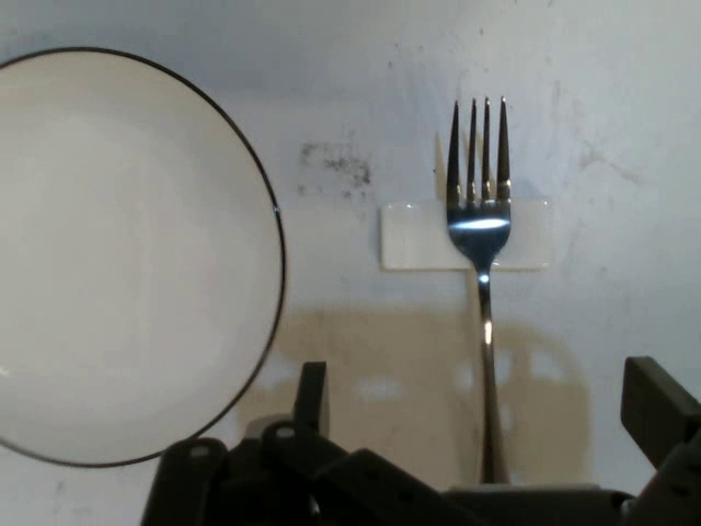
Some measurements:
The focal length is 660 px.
Judging by eye, pixel (354,189) is 12 inches from the camera.
Comparing how far pixel (125,464) and pixel (644,362) are from the camera, the nearer is pixel (644,362).
From the viewpoint of this photo, pixel (7,61) is 12 inches away.
